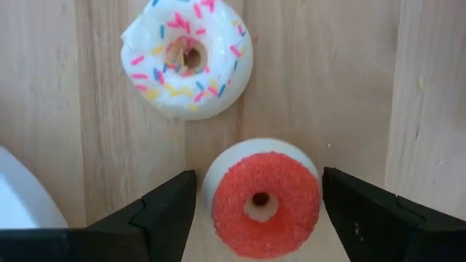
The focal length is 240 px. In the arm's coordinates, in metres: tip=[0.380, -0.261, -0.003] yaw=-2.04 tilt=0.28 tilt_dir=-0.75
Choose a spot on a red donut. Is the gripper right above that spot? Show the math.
Red donut: at (266, 198)
Going straight down, the gripper lands at: (256, 174)
Error right in the image ≈ 0.000 m
Error up in the image ≈ -0.005 m
Image right, in the arm's axes = (cos(yaw), sin(yaw)) = (cos(-2.04), sin(-2.04)) = (-0.452, -0.892)
Image up, in the arm's axes = (-sin(yaw), cos(yaw)) = (0.892, -0.452)
Move = error right · image right + error up · image up = 0.000 · (-0.452, -0.892) + (-0.005) · (0.892, -0.452) = (-0.004, 0.002) m
New position = tip + move = (0.380, -0.261) + (-0.004, 0.002) = (0.376, -0.259) m
Distance to move = √((-0.004)² + 0.002²) = 0.004 m
Lined up (within 0.02 m)? 0.004 < 0.02, so yes
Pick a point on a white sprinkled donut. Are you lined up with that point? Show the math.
White sprinkled donut: at (188, 57)
Going straight down, the gripper lands at: (256, 174)
Error right in the image ≈ -0.029 m
Error up in the image ≈ 0.051 m
Image right, in the arm's axes = (cos(yaw), sin(yaw)) = (cos(-2.04), sin(-2.04)) = (-0.452, -0.892)
Image up, in the arm's axes = (-sin(yaw), cos(yaw)) = (0.892, -0.452)
Move = error right · image right + error up · image up = -0.029 · (-0.452, -0.892) + 0.051 · (0.892, -0.452) = (0.059, 0.003) m
New position = tip + move = (0.380, -0.261) + (0.059, 0.003) = (0.439, -0.258) m
Distance to move = √(0.059² + 0.003²) = 0.059 m
Lined up (within 0.02 m)? 0.059 ≥ 0.02, so no
